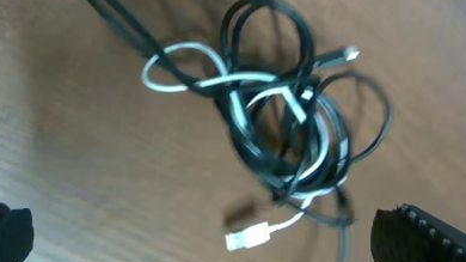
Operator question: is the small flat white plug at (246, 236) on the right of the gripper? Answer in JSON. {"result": true}
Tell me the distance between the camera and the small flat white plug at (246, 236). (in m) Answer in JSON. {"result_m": 0.257}
